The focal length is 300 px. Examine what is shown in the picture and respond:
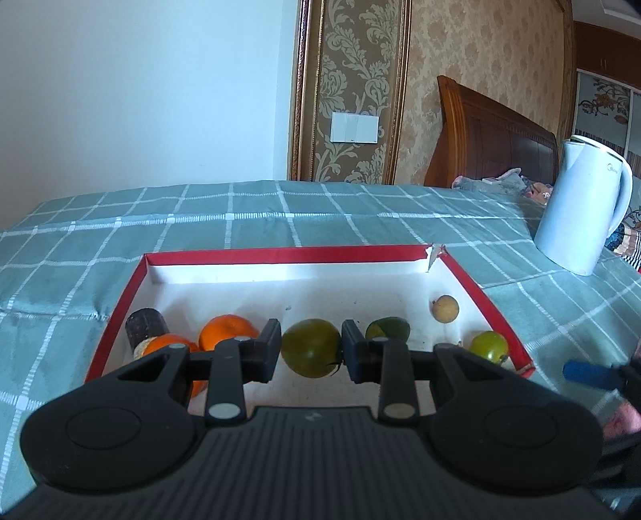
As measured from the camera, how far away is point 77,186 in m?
0.60

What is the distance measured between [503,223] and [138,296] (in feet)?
2.05

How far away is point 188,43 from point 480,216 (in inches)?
31.77

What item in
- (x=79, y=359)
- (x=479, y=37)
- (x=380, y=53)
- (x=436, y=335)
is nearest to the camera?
(x=79, y=359)

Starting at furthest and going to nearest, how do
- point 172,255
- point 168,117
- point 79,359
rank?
point 168,117 > point 172,255 > point 79,359

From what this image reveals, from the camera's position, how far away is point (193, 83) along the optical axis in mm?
637

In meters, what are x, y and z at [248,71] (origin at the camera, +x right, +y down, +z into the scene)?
(-0.173, -0.490, 0.686)

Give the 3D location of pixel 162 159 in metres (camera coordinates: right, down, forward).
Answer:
(-0.399, -0.251, 0.694)

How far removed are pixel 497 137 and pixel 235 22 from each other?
121.5cm

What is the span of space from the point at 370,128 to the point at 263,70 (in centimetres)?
36.6

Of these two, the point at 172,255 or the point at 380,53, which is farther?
the point at 380,53

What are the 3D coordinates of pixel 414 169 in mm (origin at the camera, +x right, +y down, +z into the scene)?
(403, -329, 1095)

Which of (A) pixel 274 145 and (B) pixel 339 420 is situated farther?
(A) pixel 274 145

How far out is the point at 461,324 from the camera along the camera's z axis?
9.99 inches

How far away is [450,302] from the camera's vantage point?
24.9 cm

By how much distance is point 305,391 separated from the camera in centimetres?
18.8

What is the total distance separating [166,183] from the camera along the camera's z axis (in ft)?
2.39

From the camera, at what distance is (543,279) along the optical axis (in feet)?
1.11

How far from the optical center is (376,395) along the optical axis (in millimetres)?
188

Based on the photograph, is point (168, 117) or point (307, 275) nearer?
point (307, 275)

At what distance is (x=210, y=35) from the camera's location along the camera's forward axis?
1.925 ft

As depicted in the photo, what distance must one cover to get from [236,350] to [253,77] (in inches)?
31.76

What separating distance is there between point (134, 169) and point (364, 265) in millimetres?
679
